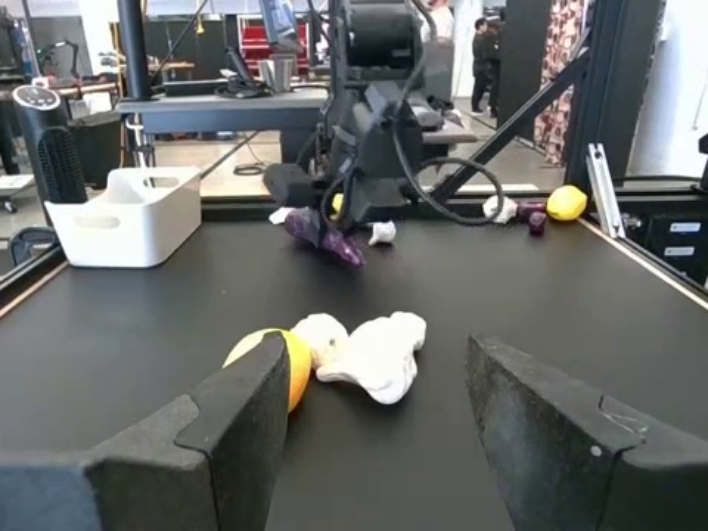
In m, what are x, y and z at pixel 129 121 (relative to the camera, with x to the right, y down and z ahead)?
(-0.518, -0.331, 1.077)

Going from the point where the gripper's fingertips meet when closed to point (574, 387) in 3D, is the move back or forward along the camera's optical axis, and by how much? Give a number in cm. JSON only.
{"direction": "back", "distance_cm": 3.2}

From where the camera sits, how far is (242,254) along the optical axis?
0.62m

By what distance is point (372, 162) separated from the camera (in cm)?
43.9

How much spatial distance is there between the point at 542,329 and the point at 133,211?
1.546ft

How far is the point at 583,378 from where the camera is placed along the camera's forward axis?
14.93 inches

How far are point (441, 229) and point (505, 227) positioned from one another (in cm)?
9.3

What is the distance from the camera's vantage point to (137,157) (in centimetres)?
115.9

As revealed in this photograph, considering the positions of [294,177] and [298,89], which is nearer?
[294,177]

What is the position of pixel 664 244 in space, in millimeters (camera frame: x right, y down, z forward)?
(492, -34, 772)

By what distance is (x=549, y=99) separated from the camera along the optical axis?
0.74 m

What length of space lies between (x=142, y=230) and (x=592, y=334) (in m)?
0.51

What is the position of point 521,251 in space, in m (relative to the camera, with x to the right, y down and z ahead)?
(0.214, -0.018, 0.621)

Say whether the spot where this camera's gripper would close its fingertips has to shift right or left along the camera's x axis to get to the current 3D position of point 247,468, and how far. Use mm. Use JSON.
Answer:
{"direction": "left", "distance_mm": 22}

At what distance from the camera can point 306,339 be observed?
37.0 centimetres

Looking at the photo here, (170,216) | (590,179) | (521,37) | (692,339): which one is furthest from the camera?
(521,37)

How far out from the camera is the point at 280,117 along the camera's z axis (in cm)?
104.8

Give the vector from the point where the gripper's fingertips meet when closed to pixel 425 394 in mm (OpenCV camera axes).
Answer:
(48, 78, 254)

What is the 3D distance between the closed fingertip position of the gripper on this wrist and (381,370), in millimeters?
230

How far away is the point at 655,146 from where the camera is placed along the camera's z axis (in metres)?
3.63

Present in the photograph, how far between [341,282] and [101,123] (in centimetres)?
296.5

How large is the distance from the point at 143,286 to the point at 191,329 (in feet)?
0.42

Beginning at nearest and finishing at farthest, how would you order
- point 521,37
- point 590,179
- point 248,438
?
point 248,438
point 590,179
point 521,37

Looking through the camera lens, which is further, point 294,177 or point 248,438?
point 294,177

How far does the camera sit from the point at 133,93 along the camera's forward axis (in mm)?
1017

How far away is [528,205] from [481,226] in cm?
10.3

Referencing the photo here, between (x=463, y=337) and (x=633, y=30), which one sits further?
(x=633, y=30)
